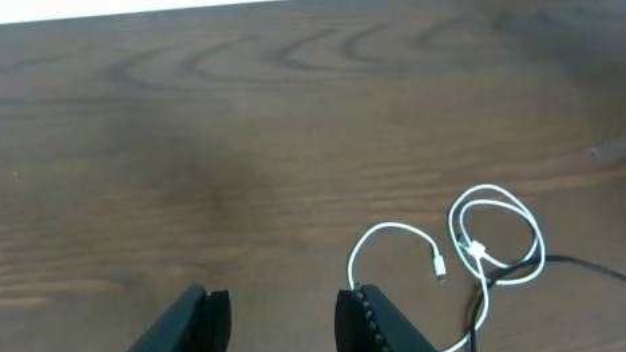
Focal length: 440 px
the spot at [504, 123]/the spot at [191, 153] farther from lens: the spot at [504, 123]
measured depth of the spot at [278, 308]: 40.5 centimetres
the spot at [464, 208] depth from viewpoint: 48.7 centimetres
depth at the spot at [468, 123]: 54.5 centimetres
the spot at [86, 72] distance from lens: 48.9 centimetres
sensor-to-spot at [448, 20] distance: 63.0 centimetres
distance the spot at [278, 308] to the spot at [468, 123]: 32.2 centimetres
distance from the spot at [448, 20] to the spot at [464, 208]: 29.7 centimetres
